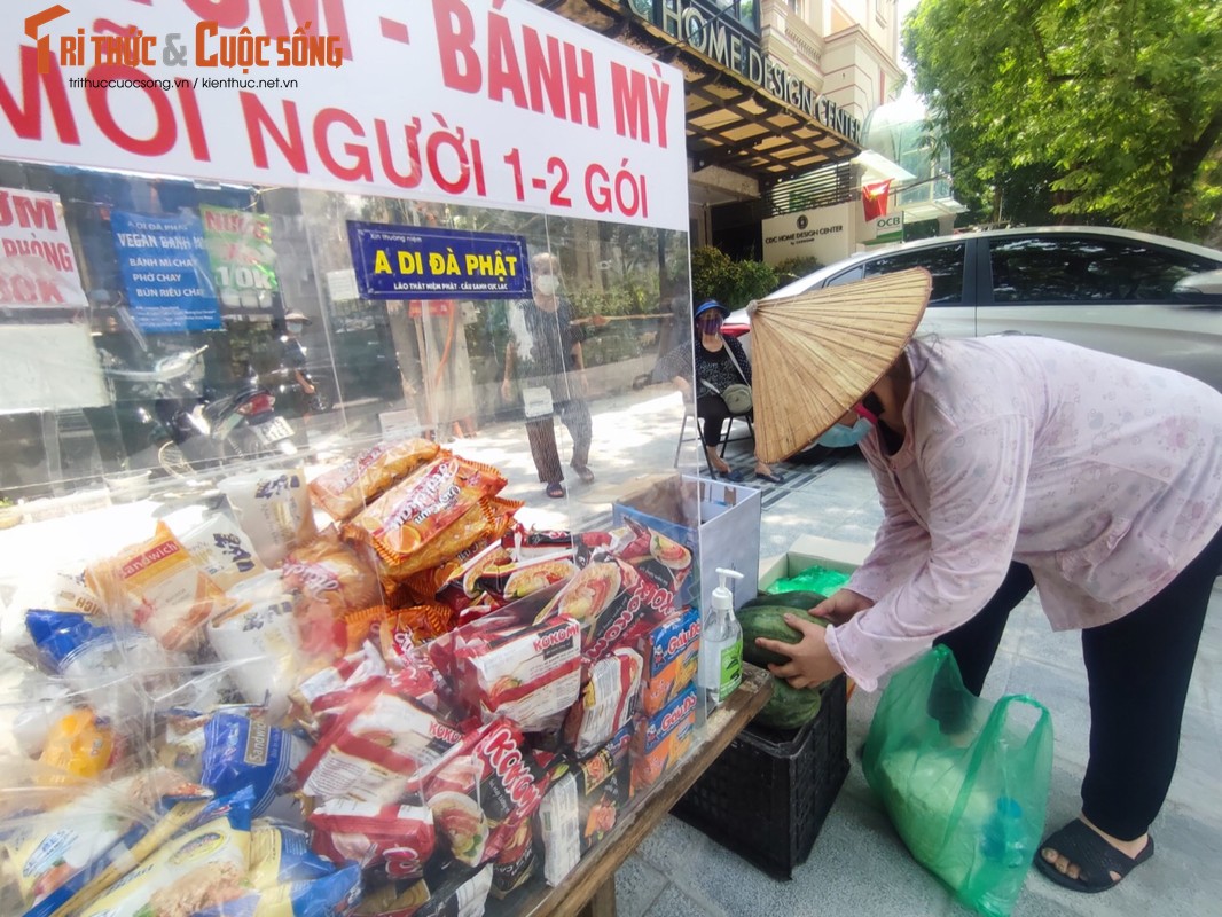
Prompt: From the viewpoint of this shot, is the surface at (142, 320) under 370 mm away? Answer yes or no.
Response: no

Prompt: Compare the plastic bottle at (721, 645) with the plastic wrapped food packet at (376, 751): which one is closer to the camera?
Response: the plastic wrapped food packet

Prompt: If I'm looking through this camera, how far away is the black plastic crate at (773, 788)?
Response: 1126 mm

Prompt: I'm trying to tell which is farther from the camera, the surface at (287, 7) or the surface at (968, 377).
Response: the surface at (968, 377)

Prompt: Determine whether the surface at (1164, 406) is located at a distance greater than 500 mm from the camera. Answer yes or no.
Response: yes

